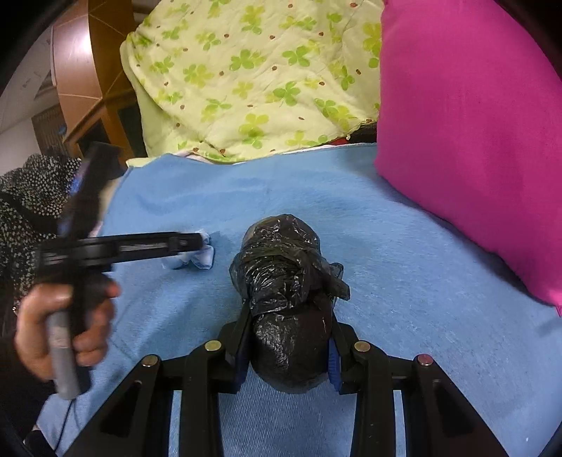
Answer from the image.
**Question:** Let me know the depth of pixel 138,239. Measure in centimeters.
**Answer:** approximately 12.8 centimeters

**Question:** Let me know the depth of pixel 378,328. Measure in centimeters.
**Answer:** approximately 14.9 centimeters

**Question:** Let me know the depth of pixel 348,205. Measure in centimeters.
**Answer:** approximately 27.3 centimeters

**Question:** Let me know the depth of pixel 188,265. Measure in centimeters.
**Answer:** approximately 25.3 centimeters

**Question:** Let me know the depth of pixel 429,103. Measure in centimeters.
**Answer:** approximately 14.5 centimeters

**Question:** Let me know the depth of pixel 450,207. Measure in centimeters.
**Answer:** approximately 18.4 centimeters

